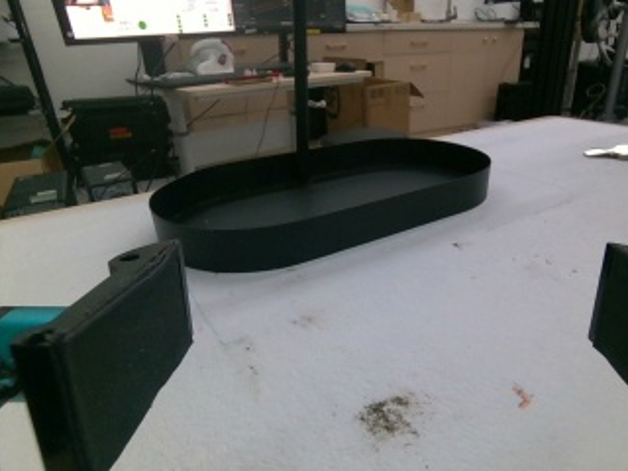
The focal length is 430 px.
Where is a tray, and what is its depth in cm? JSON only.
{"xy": [265, 212], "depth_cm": 35.6}
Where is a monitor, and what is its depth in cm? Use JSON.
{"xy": [101, 22], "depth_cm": 139.2}
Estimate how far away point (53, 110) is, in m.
2.270
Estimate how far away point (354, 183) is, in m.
0.418
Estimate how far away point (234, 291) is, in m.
0.249
